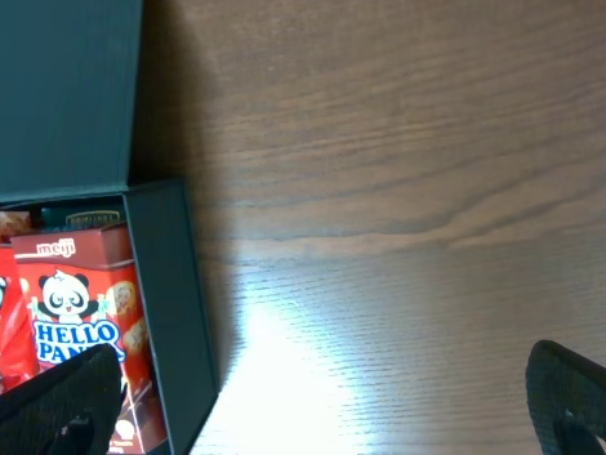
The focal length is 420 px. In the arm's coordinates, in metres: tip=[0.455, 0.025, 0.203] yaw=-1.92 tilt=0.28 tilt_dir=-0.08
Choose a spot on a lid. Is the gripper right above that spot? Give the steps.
Lid: at (25, 56)
Going straight down, the gripper lands at: (341, 223)
Offset right in the picture ≈ -0.198 m
Offset up in the picture ≈ 0.111 m
Picture right, in the arm's axes = (cos(yaw), sin(yaw)) = (cos(-1.92), sin(-1.92)) = (-0.342, -0.940)
Picture up, in the arm's axes = (-sin(yaw), cos(yaw)) = (0.940, -0.342)
Move = offset right * picture right + offset up * picture up = -0.198 * (-0.342, -0.940) + 0.111 * (0.940, -0.342) = (0.172, 0.148) m
Goal = tip + move = (0.455, 0.025) + (0.172, 0.148) = (0.627, 0.173) m
Distance to move = sqrt(0.172^2 + 0.148^2) = 0.227 m
Lined up (within 0.02 m)? 0.227 >= 0.02, so no
